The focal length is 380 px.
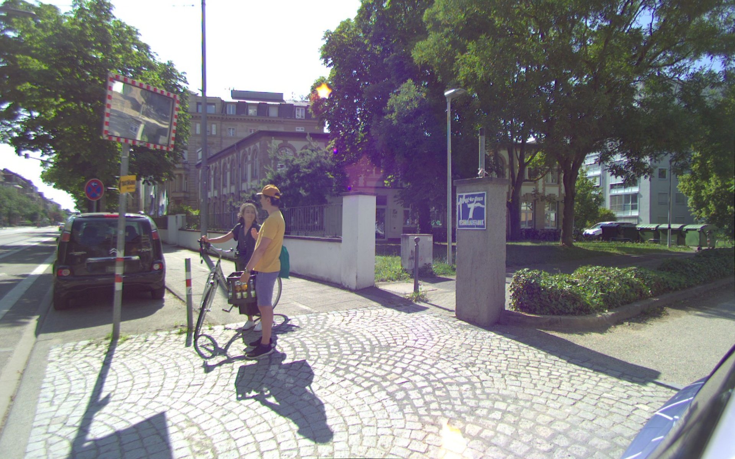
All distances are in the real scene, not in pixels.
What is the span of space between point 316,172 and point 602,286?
19.9 m

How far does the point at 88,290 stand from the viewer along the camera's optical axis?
20.5 ft

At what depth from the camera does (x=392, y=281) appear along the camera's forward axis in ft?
27.5

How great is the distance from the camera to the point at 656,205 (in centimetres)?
4929

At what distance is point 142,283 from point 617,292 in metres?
7.67

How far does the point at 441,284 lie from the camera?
7985 mm

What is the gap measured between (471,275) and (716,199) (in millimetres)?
41894

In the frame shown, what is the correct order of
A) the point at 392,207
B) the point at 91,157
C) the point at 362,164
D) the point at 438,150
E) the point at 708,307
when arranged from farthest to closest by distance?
the point at 392,207 > the point at 362,164 > the point at 438,150 > the point at 91,157 > the point at 708,307

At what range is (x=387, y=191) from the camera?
27.2 m

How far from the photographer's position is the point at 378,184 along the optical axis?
29.2 metres

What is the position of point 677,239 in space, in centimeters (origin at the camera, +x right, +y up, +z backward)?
(1833, -80, -2211)

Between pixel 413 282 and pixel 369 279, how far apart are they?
3.78 ft

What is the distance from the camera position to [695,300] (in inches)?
263

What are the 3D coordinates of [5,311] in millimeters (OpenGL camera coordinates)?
(-5846, -1369, -6223)

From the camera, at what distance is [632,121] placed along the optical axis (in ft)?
31.7

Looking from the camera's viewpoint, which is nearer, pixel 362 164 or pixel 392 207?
pixel 362 164

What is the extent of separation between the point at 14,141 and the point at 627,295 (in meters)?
37.6

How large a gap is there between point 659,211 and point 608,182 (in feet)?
26.6

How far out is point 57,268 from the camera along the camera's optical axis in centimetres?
606

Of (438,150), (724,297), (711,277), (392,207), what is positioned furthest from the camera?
(392,207)

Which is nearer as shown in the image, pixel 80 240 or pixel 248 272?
pixel 248 272

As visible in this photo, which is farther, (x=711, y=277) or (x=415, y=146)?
(x=415, y=146)

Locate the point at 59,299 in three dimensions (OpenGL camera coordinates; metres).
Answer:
(-4.97, -1.18, -6.24)
